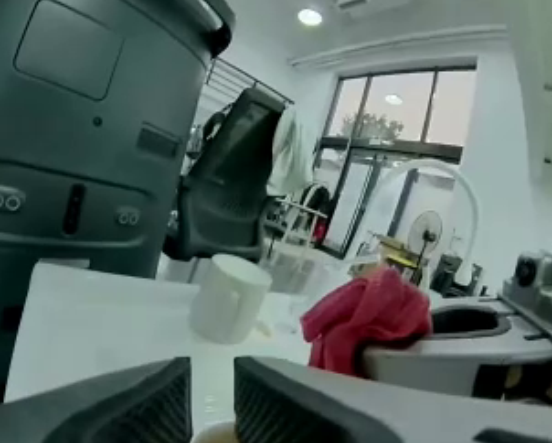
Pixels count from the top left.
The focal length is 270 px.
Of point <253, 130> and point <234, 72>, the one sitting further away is point <234, 72>.
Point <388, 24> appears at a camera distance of four hundred ninety-nine centimetres.
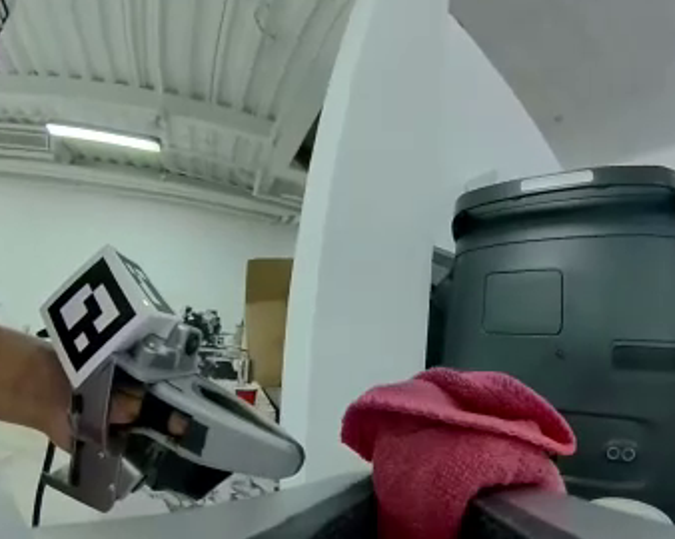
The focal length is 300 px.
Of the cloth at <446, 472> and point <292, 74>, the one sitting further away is point <292, 74>.
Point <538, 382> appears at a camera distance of forty-two centimetres.
